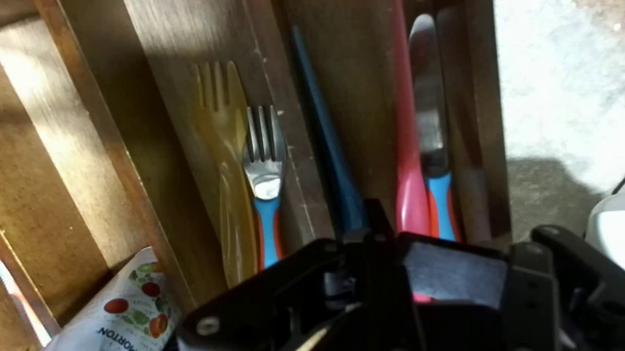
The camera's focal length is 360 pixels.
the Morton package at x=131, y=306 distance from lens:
155 mm.
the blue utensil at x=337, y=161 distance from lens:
162 mm.
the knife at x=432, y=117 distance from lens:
161 mm.
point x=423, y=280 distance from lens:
109 mm.
